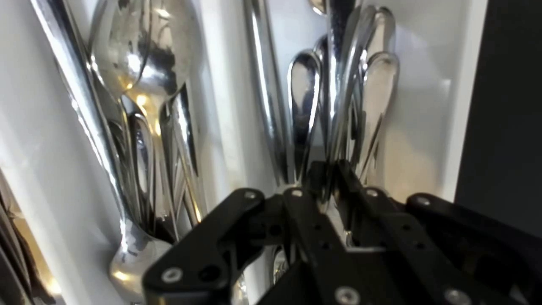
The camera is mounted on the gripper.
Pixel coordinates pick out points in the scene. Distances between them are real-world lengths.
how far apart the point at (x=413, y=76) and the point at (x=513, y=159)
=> 9.4 centimeters
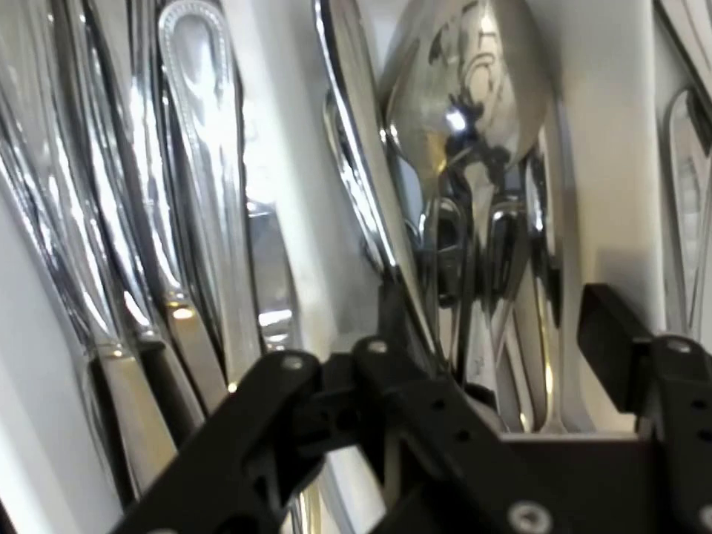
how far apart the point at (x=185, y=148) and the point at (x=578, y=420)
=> 16.4 centimeters
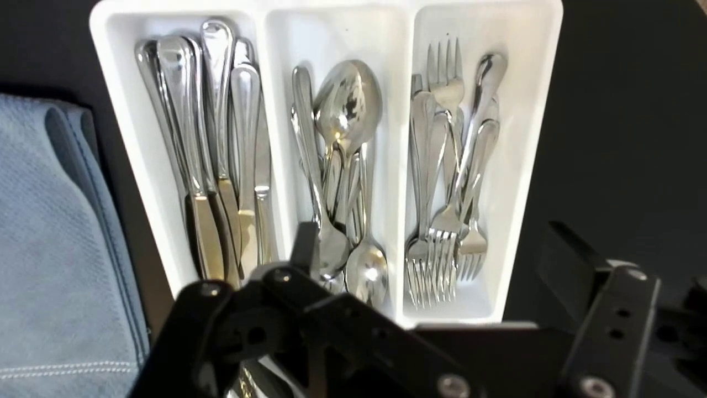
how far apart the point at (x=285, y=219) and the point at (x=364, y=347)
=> 23.7 centimeters
